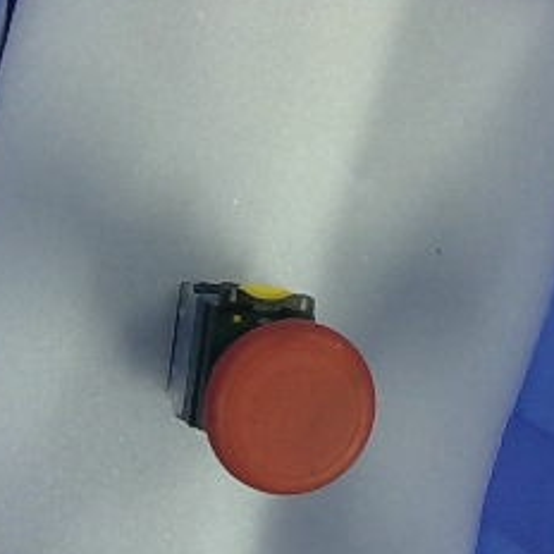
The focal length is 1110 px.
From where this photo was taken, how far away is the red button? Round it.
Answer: 24 centimeters
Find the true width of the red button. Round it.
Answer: 4 centimeters
